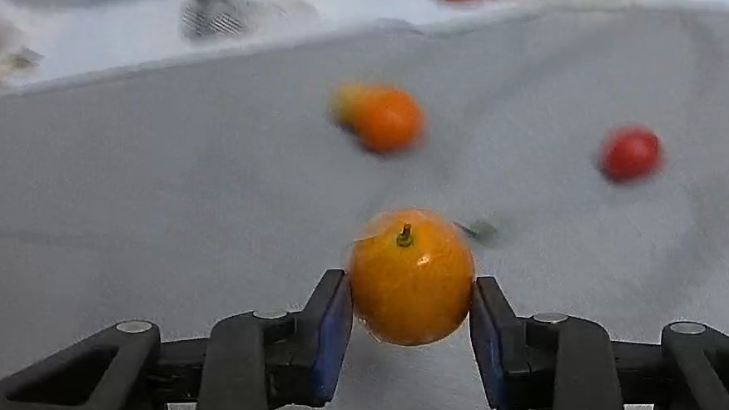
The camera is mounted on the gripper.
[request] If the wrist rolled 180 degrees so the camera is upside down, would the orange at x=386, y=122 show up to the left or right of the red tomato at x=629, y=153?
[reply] right
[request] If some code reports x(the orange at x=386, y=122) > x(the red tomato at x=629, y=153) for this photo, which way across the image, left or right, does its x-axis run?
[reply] left
